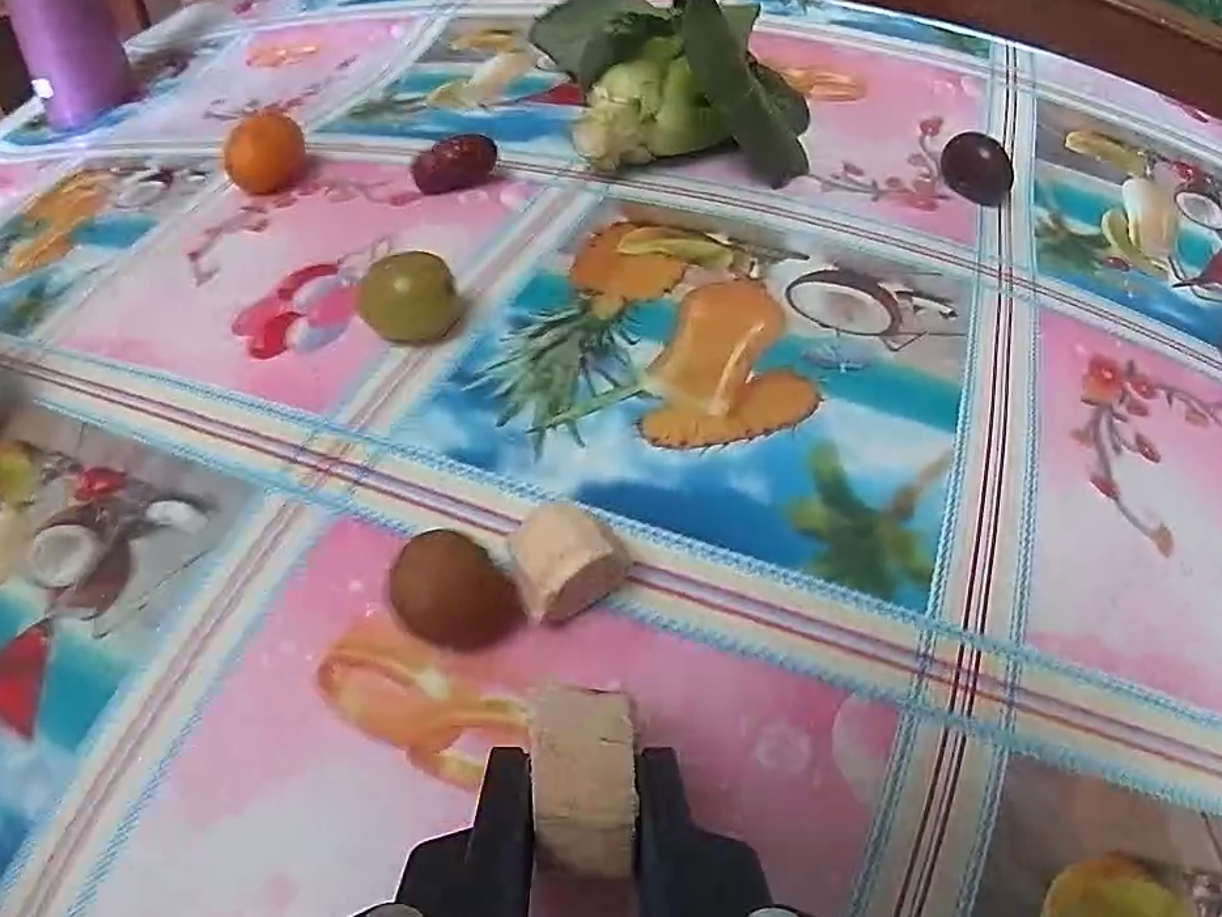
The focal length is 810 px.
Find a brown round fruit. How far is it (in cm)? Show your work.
Location: (450, 585)
Edge pixels: (413, 634), (491, 556)
Span in the image = sqrt((491 - 413)^2 + (634 - 556)^2) = 110 px
True span ≈ 2.0 cm
Distance from the camera = focal length * true span / span in the image = 810 * 2.0 / 110 = 14.7 cm
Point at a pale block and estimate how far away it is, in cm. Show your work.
Location: (582, 784)
Edge pixels: (531, 784), (634, 781)
Span in the image = sqrt((634 - 531)^2 + (784 - 781)^2) = 103 px
True span ≈ 1.4 cm
Distance from the camera = focal length * true span / span in the image = 810 * 1.4 / 103 = 11.0 cm
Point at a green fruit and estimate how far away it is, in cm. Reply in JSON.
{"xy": [406, 294], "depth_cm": 19.0}
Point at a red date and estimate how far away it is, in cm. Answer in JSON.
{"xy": [454, 162], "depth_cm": 24.2}
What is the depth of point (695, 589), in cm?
15.5
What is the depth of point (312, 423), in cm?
18.8
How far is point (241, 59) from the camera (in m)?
0.38
